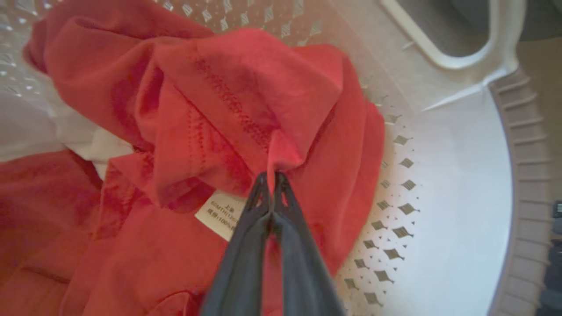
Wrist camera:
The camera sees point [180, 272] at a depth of 127 millimeters.
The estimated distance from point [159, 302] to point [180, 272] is 20 millimeters.
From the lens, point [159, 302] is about 123 millimeters away.
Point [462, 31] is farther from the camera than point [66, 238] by 153 millimeters.
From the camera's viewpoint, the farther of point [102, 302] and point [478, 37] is point [478, 37].
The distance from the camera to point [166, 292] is 125 millimeters.
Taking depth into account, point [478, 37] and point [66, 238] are 452 millimeters apart.
